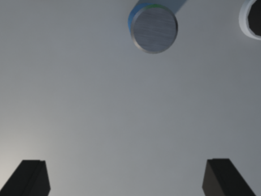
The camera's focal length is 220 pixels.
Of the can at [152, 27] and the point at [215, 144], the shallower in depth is the can at [152, 27].
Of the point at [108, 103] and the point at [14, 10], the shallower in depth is the point at [14, 10].
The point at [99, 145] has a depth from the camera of 51.7 cm.
